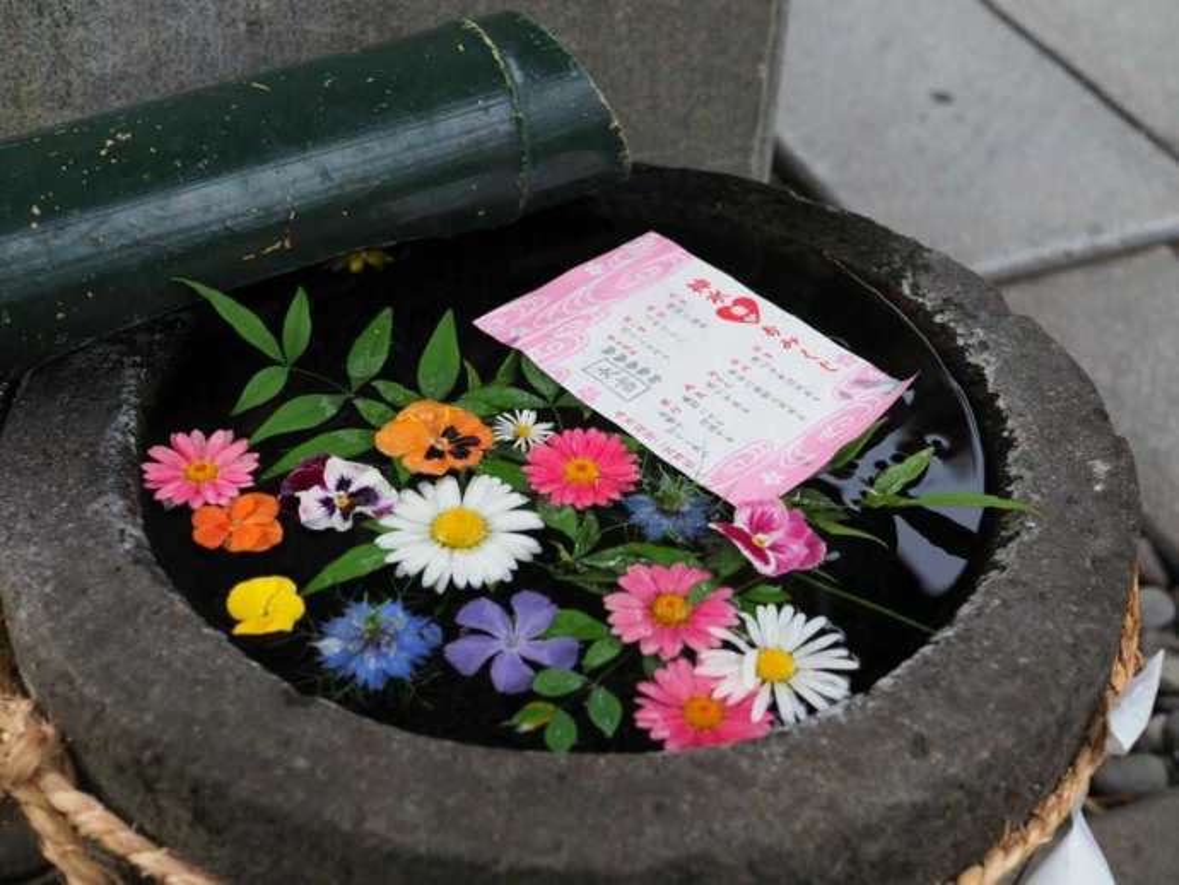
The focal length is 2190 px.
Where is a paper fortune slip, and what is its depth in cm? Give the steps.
Pixel: (698, 366)
Endpoints: (520, 298), (858, 434)
Size in the image = √((858 - 520)² + (434 - 298)²) = 364 px
Physical size ≈ 15.0 cm
Distance = focal length · physical size / size in the image = 2190 · 15.0 / 364 = 90.2 cm
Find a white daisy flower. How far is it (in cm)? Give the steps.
Pixel: (460, 532)
Endpoints: (376, 539), (542, 525)
Size in the image = √((542 - 376)² + (539 - 525)²) = 167 px
Physical size ≈ 6.2 cm
Distance = focal length · physical size / size in the image = 2190 · 6.2 / 167 = 81.3 cm
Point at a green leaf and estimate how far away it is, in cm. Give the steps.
Pixel: (950, 501)
Endpoints: (865, 499), (1034, 506)
Size in the image = √((1034 - 865)² + (506 - 499)²) = 169 px
Physical size ≈ 6.4 cm
Distance = focal length · physical size / size in the image = 2190 · 6.4 / 169 = 82.9 cm
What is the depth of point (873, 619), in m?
0.807
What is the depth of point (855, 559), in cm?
82.9
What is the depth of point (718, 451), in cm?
86.2
